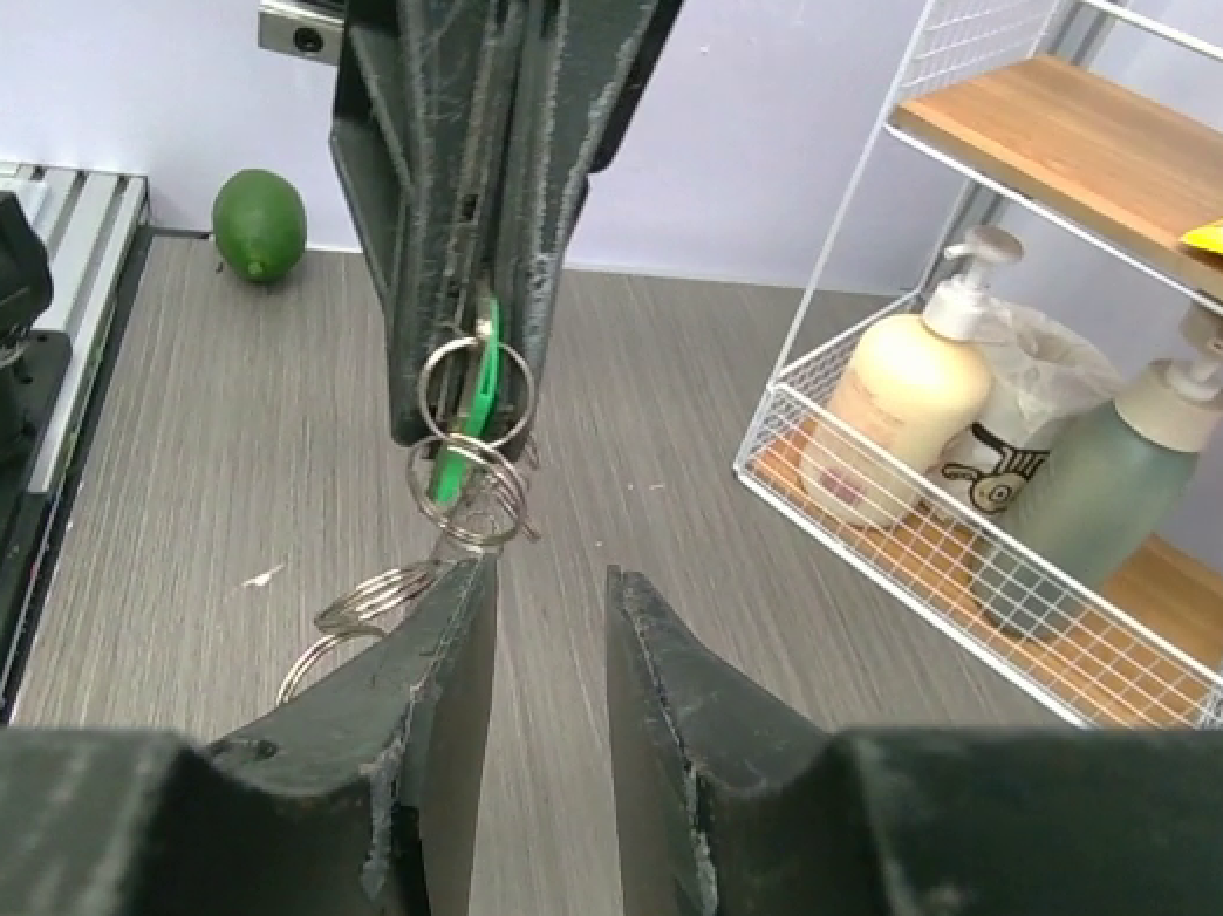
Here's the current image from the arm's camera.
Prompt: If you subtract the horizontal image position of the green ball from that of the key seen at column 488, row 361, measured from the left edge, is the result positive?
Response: yes

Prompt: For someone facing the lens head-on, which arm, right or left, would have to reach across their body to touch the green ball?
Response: left

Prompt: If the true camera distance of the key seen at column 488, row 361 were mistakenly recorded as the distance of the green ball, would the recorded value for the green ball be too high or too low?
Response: too low

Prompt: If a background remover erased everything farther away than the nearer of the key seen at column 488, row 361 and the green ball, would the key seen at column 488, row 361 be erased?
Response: no

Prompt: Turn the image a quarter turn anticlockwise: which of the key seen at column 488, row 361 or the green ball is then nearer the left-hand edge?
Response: the green ball

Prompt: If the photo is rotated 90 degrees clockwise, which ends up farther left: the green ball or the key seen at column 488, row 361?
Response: the key

